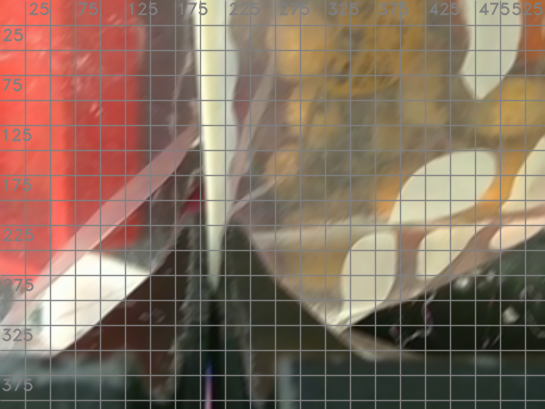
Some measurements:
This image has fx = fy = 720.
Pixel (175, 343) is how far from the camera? approx. 9 centimeters
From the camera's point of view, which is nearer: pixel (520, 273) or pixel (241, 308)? pixel (241, 308)
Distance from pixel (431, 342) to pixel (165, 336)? approx. 30 centimeters
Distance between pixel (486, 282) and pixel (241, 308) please approx. 27 centimeters
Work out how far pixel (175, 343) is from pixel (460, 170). approx. 14 centimeters
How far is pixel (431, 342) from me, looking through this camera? approx. 37 centimeters
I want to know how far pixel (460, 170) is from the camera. approx. 20 centimeters
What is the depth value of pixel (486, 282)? approx. 34 centimeters
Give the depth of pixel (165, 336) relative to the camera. approx. 9 centimeters
